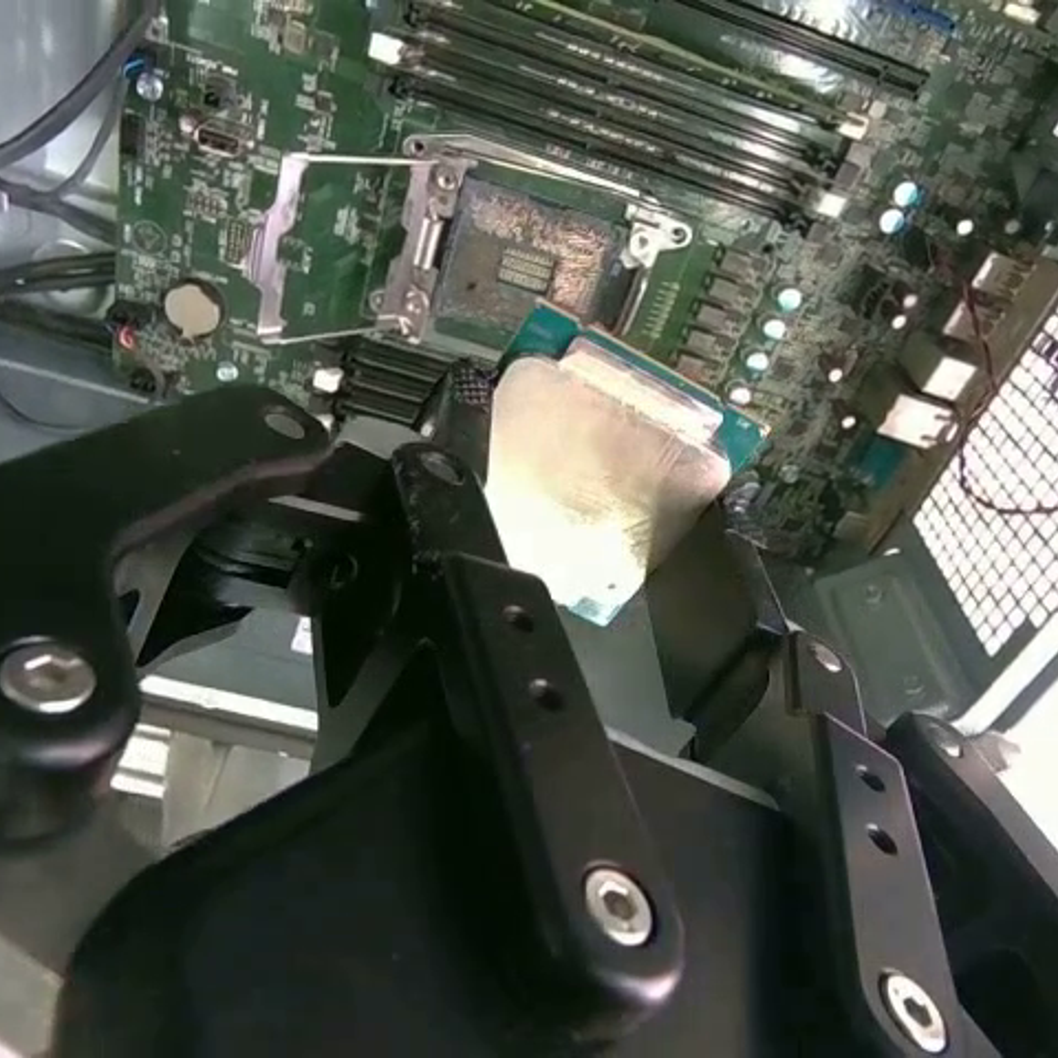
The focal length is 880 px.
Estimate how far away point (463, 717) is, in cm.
7.7
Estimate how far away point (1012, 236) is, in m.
0.30
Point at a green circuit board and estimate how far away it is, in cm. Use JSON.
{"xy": [770, 122], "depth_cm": 28.1}
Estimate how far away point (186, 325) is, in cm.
32.3
